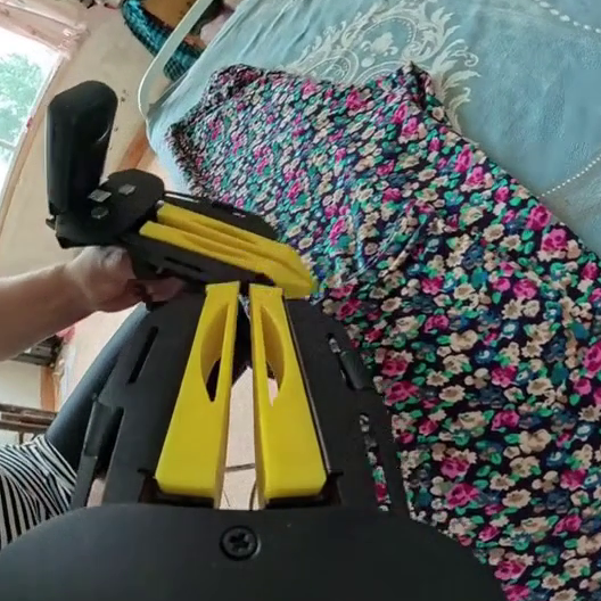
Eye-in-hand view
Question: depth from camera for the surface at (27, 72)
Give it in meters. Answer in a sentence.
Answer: The distance from the camera to the surface at (27, 72) is 1.964 m.

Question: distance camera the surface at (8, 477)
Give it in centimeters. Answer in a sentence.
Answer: The range from the camera to the surface at (8, 477) is 26.2 cm.

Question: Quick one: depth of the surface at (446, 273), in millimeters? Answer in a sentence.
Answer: The surface at (446, 273) sits 270 mm from the camera.

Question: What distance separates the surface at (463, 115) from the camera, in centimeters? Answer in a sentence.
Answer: Seen from the camera, the surface at (463, 115) lies at a depth of 30.6 cm.

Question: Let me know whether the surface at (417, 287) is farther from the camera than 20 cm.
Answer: yes

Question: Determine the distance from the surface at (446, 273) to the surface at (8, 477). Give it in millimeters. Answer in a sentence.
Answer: The Euclidean distance from the surface at (446, 273) to the surface at (8, 477) measures 563 mm.

